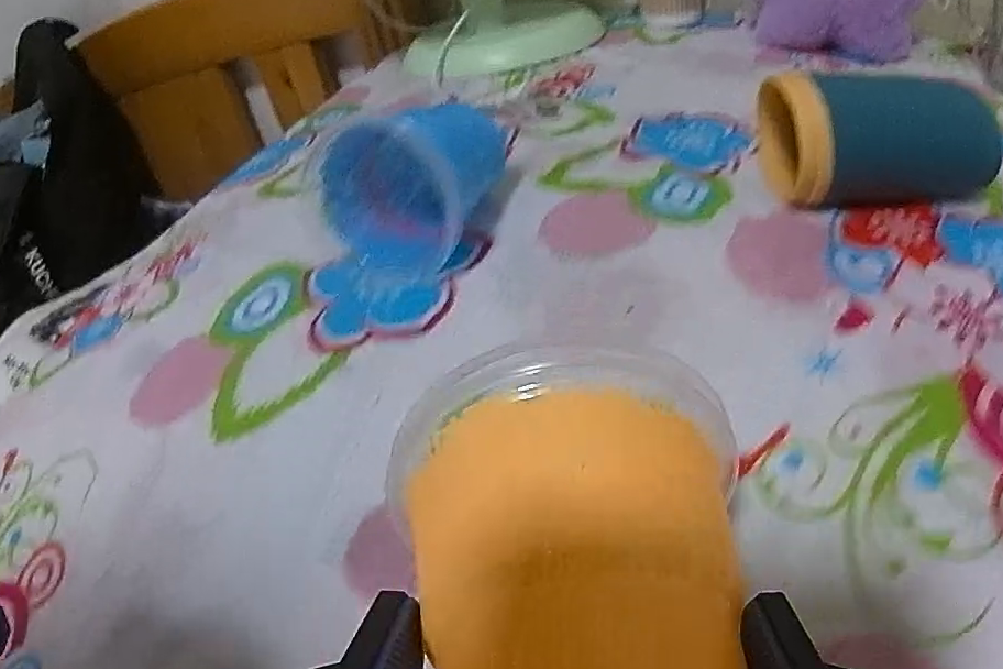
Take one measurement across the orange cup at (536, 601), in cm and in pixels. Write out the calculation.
Real size ≈ 5.5 cm
Edge pixels: (420, 616), (741, 576)
Apparent size = √((741 - 420)² + (616 - 576)²) = 323 px
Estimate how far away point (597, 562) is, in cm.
10.1
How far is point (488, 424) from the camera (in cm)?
11.7
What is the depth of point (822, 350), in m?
0.218
